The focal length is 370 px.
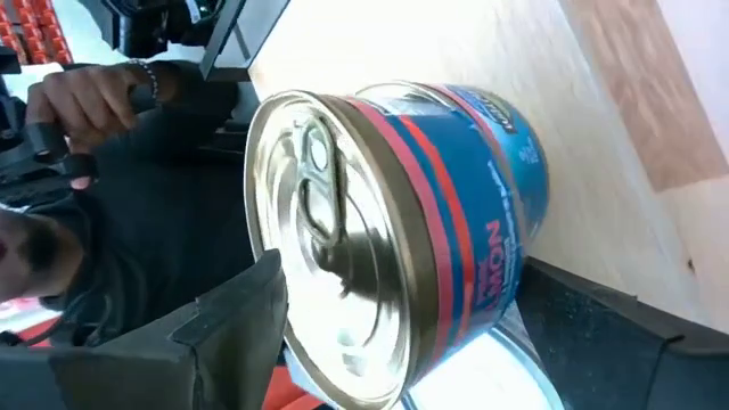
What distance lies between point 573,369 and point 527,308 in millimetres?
20

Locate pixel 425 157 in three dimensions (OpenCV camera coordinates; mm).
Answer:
(12, -11, 83)

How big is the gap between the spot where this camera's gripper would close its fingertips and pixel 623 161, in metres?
0.102

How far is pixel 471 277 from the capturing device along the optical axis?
0.086 m

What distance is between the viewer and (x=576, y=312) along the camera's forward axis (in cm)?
7.8

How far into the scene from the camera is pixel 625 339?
2.60 inches

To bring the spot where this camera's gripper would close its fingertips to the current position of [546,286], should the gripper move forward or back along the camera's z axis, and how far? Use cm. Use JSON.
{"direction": "back", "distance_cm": 1.9}

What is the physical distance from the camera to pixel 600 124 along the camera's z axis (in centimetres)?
14.3

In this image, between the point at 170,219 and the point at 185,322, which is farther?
the point at 170,219

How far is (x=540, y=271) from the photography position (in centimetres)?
9.4

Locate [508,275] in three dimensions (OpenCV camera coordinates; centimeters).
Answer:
(3.5, 1.7, 9.4)

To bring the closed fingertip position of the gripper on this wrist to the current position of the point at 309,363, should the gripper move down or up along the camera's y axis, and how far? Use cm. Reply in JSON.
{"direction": "down", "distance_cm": 2.9}

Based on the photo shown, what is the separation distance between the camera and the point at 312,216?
0.097 meters

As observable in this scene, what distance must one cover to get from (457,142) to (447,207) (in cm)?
1.8

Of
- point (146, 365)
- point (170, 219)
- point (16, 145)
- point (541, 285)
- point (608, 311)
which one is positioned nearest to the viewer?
point (146, 365)

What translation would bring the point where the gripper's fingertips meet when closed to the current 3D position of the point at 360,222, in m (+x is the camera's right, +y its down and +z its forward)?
(-0.013, -0.015, -0.026)

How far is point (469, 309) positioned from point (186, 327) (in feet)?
0.197

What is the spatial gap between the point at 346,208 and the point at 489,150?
0.039 metres

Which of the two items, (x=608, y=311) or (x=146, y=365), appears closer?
(x=146, y=365)

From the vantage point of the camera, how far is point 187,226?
0.600 metres

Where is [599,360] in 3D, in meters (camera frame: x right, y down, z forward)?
(0.045, 0.030, 0.072)

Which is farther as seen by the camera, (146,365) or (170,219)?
(170,219)

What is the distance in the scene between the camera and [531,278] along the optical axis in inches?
3.77

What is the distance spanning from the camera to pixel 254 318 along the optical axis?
0.080 meters

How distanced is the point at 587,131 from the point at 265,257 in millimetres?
129

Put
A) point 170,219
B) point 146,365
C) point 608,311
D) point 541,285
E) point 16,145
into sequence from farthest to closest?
point 170,219 > point 16,145 > point 541,285 > point 608,311 > point 146,365

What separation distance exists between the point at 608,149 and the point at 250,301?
142mm
